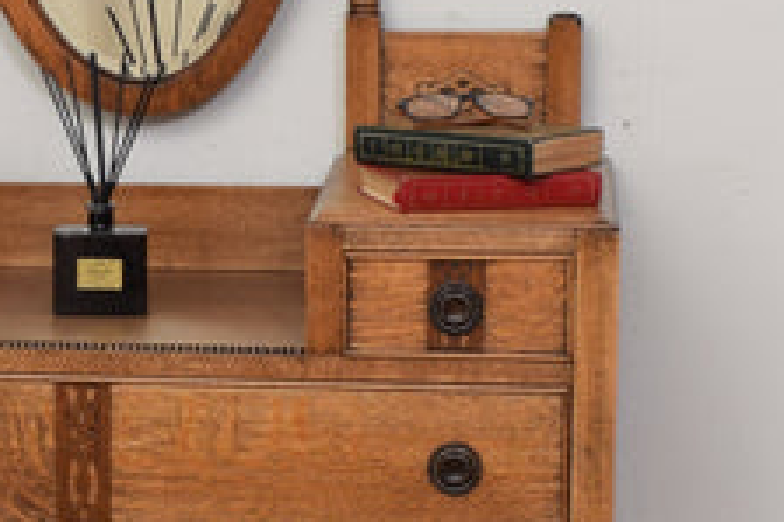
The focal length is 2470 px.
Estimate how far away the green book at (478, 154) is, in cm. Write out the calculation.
Edge pixels: (353, 149), (603, 153)
Physical size ~ 27.4 cm
Apparent size = sqrt((603 - 353)**2 + (153 - 149)**2) = 250 px
Distance = focal length * physical size / apparent size = 2470 * 27.4 / 250 = 270.7 cm
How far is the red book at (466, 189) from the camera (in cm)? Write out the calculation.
Edge pixels: (360, 189), (603, 190)
Physical size ~ 26.3 cm
Apparent size = sqrt((603 - 360)**2 + (190 - 189)**2) = 243 px
Distance = focal length * physical size / apparent size = 2470 * 26.3 / 243 = 267.3 cm
